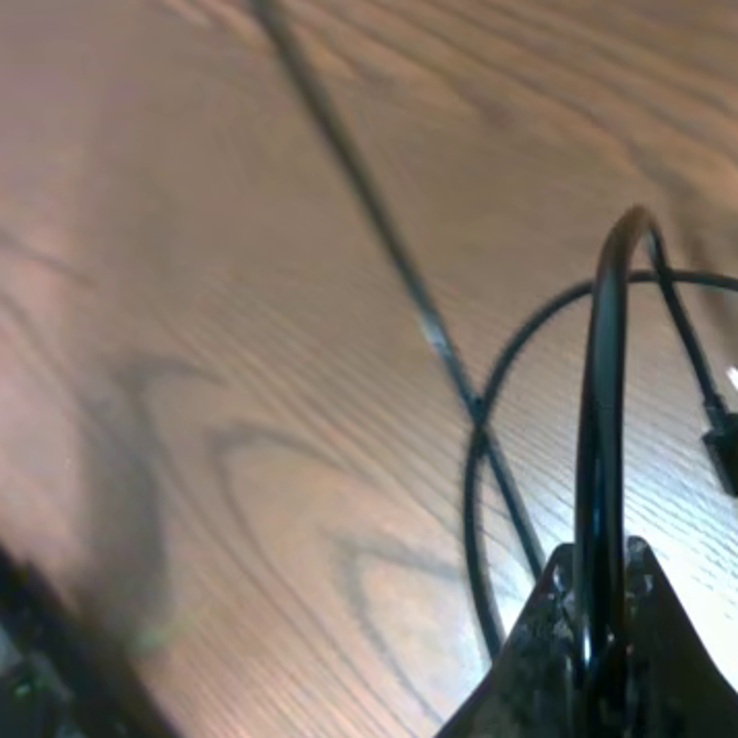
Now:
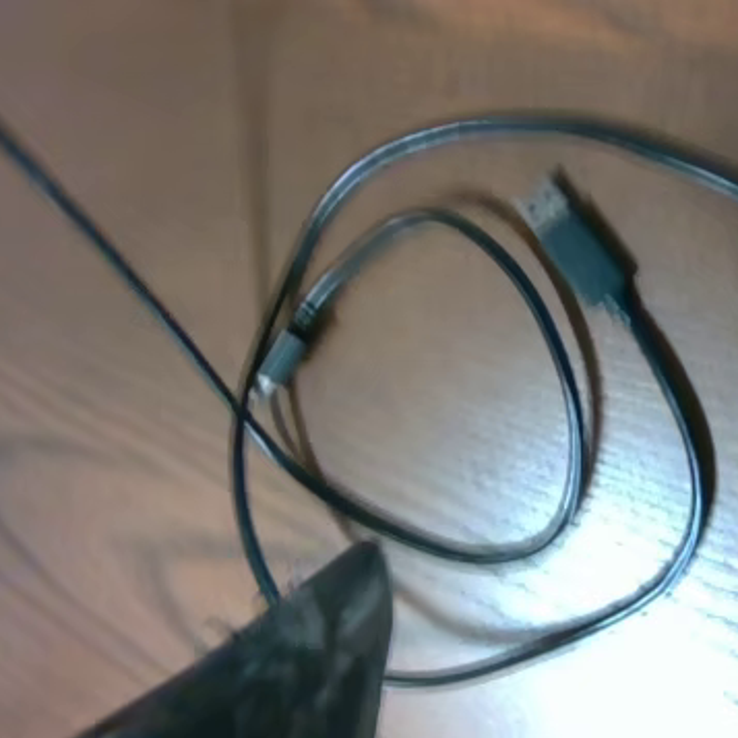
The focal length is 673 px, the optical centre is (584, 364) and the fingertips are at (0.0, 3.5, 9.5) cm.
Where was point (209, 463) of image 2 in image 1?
[423, 491]
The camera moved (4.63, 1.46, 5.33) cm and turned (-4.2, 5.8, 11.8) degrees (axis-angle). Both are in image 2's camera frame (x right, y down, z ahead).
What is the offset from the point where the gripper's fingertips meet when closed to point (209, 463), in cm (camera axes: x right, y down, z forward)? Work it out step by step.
Same point in image 1: (423, 491)
Lens distortion: small
Corrected for the turn = (423, 491) rotated by (4.2, -5.8, -11.8) degrees = (377, 481)
Shift in x = 377 - 209 = 168 px
Pixels from centre = 377 - 584 = -207 px
Depth = (focal length * move right - pixels from centre * move ahead) / shift = (673 * 4.63 - (-207) * 5.33) / 168 = (3115.99 - (-1103.31)) / 168 = 4219.3 / 168 = 25.1 cm
Right of the camera = (x - centre x) * depth / focal length = (209 - 584) * 25.1 / 673 = -14.0 cm
Down from the camera = (y - centre y) * depth / focal length = (463 - 364) * 25.1 / 673 = 3.7 cm
Offset = (right, down, depth) - fingertips = (-14.0, 3.7, 25.1) - (0.0, 3.5, 9.5) = (-14.0, 0.2, 15.6) cm
Between the fingers? no
